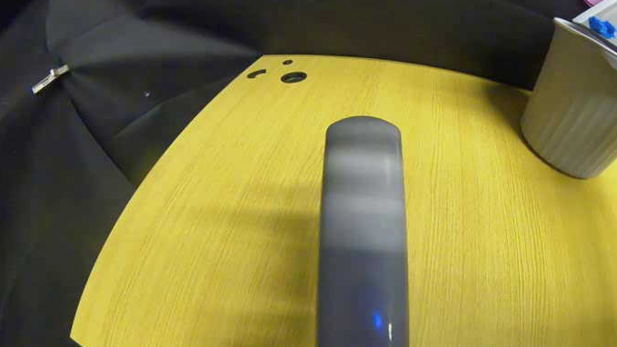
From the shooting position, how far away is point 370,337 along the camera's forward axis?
0.09 m

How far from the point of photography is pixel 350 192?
124mm

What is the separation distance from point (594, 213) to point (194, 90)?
3.099ft

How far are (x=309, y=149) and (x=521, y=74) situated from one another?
48.6cm

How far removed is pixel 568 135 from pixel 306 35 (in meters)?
0.56

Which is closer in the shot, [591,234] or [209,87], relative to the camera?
[591,234]

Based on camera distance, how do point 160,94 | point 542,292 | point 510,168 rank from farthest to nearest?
1. point 160,94
2. point 510,168
3. point 542,292

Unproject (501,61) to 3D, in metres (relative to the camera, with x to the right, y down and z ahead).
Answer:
(0.372, -0.291, 0.468)

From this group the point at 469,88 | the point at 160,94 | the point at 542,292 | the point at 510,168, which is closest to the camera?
the point at 542,292

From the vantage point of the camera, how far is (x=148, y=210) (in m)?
0.40

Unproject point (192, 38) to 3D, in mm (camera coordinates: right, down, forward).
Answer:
(-305, -395, 621)

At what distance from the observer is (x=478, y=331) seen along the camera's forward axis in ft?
0.69

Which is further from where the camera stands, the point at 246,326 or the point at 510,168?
the point at 510,168

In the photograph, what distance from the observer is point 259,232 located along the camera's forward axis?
1.104 ft

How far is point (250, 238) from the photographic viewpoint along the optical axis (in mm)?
332

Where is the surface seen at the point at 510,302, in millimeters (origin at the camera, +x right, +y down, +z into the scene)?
(212, 150, 224)

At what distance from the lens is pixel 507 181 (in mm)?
338

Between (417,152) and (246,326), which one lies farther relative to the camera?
(417,152)

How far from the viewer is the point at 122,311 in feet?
0.94

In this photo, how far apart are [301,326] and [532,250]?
11.46 inches

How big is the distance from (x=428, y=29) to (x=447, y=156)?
32.4 cm

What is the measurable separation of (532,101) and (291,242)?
1.501 ft

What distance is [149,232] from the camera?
14.43 inches
